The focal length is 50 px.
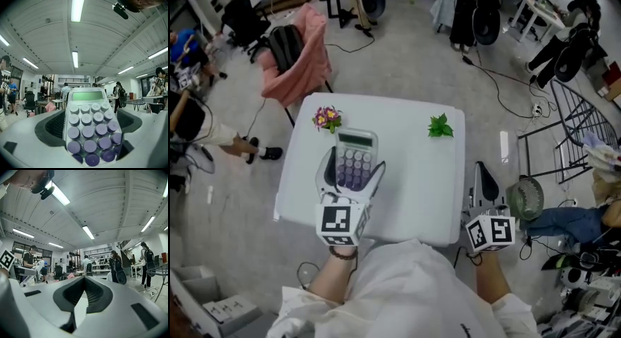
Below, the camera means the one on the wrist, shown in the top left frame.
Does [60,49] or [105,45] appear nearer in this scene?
[105,45]

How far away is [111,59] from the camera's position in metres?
2.006

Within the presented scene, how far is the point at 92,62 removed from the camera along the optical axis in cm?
274.4

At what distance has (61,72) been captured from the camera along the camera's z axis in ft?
13.493

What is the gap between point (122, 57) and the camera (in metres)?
1.919

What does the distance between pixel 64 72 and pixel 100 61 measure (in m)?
3.078

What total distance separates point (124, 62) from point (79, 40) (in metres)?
2.683

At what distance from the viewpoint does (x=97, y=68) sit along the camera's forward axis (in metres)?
3.405

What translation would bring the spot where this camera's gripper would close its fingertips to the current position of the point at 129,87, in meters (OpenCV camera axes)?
(4.244, 0.237, 3.418)

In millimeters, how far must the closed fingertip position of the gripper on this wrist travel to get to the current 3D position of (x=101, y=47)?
2269

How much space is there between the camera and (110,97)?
293.3 cm

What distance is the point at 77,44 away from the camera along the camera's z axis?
1.588 meters

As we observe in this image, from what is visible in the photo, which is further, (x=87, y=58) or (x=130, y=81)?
(x=130, y=81)

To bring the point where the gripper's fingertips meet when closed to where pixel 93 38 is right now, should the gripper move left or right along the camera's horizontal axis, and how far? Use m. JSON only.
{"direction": "right", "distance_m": 0.253}

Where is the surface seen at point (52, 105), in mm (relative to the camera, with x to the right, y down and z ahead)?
(-814, 549, 1124)

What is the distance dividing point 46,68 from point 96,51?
373.0 centimetres

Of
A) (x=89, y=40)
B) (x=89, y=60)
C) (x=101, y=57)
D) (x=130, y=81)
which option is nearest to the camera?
(x=89, y=40)

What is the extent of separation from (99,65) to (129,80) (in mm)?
3534

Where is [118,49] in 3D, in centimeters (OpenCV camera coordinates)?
(134.1, -140.4, 145.5)

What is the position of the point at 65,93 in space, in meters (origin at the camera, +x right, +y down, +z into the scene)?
(-0.787, 0.385, 2.086)

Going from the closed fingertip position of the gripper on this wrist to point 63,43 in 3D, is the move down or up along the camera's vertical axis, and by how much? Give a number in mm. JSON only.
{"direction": "up", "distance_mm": 1574}

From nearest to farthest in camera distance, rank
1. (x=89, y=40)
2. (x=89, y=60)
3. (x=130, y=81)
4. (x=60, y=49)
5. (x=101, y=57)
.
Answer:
1. (x=89, y=40)
2. (x=60, y=49)
3. (x=101, y=57)
4. (x=89, y=60)
5. (x=130, y=81)

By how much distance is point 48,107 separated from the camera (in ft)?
3.830

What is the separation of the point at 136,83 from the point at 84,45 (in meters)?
5.872

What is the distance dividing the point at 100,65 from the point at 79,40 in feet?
6.081

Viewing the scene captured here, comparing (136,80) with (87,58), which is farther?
(136,80)

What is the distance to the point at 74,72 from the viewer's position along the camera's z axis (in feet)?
13.061
